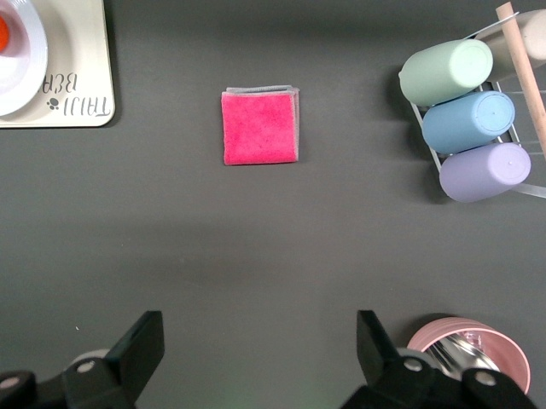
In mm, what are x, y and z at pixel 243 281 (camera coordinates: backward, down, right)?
(-597, 138, -58)

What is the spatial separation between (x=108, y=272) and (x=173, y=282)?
12.2 centimetres

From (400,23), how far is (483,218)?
1.142 feet

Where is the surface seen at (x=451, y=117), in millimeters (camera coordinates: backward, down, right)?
(-414, -112, 223)

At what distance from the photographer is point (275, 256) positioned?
58.5 cm

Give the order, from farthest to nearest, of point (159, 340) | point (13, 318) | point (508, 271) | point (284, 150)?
point (13, 318)
point (508, 271)
point (284, 150)
point (159, 340)

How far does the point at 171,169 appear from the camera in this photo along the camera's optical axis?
1.838ft

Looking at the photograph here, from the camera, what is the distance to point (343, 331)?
61.0 cm

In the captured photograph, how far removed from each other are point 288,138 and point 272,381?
0.463 metres

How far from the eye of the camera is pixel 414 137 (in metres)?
0.535

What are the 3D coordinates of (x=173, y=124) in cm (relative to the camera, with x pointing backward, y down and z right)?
(-54.5, -13.4, -16.8)

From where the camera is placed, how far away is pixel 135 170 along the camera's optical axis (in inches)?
22.15

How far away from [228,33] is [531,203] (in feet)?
1.877

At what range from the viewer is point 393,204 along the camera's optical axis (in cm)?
55.9

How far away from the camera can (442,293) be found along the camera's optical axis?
58.8 cm

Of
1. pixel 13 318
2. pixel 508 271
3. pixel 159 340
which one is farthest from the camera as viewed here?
pixel 13 318

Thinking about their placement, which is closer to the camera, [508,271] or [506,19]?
[506,19]

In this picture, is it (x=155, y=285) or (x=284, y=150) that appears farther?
(x=155, y=285)

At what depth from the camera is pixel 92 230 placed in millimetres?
588

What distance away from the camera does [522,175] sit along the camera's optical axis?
1.279 feet

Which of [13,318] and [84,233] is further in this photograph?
[13,318]

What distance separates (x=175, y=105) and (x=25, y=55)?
0.254 metres

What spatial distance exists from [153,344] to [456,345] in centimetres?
58.4
